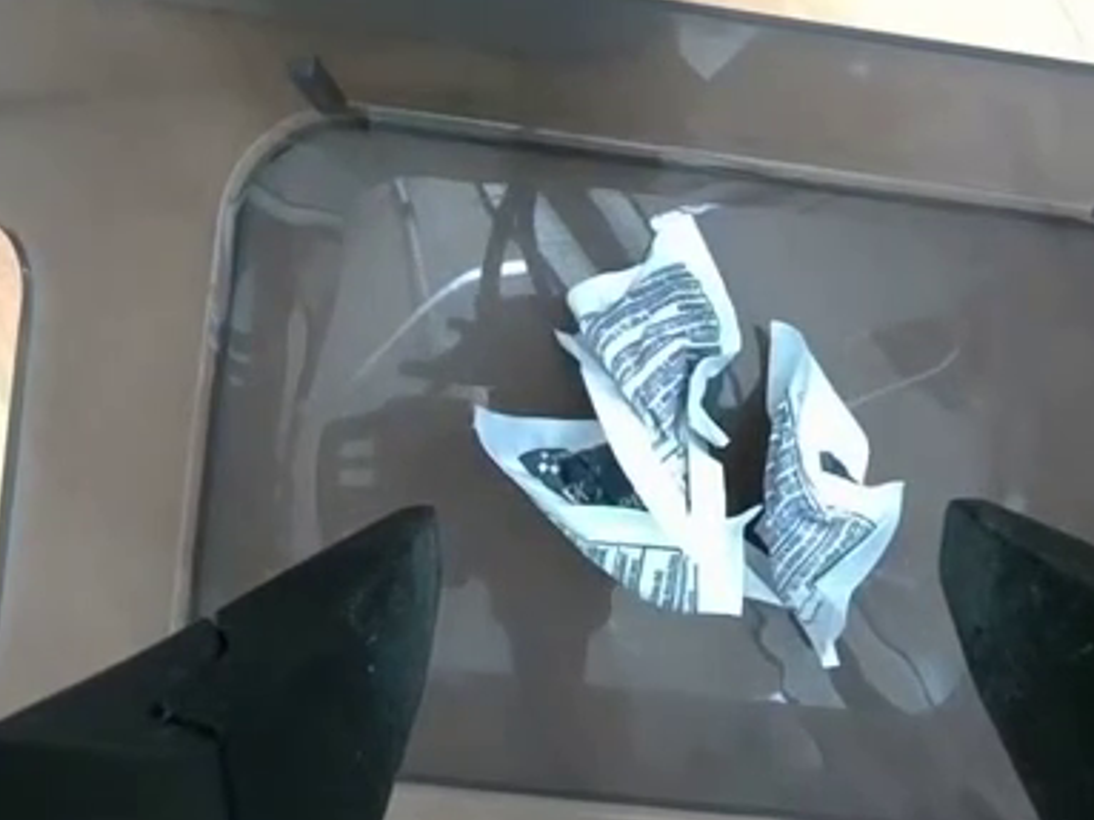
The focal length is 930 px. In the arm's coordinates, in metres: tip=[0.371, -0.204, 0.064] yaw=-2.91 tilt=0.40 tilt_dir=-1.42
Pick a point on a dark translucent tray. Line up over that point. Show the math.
Dark translucent tray: at (27, 147)
Going straight down, the gripper lands at: (654, 504)
Error right in the picture ≈ -0.078 m
Error up in the picture ≈ 0.046 m
Picture right, in the arm's axes = (cos(yaw), sin(yaw)) = (cos(-2.91), sin(-2.91)) = (-0.973, -0.230)
Picture up, in the arm's axes = (-sin(yaw), cos(yaw)) = (0.230, -0.973)
Move = error right × picture right + error up × picture up = -0.078 × (-0.973, -0.230) + 0.046 × (0.230, -0.973) = (0.086, -0.027) m
Goal = tip + move = (0.371, -0.204) + (0.086, -0.027) = (0.457, -0.231) m
Length of the move = √(0.086² + (-0.027)²) = 0.090 m
Lined up already (within 0.02 m)? 0.090 ≥ 0.02, so no
